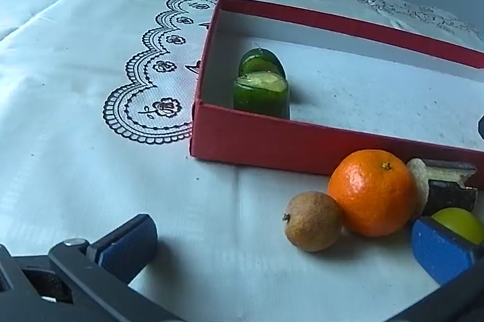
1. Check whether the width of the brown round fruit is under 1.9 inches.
yes
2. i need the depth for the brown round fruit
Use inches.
6.1 inches
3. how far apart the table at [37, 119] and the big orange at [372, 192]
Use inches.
7.3 inches
